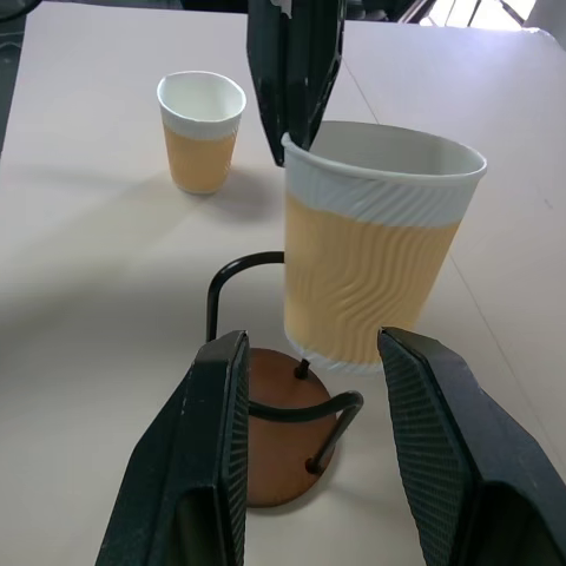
the paper cup @ <203, 103> grip opening: 6.1 cm
the paper cup @ <203, 103> end-to-end length: 10.0 cm
sensor-to-paper cup @ <203, 103> distance: 40.7 cm
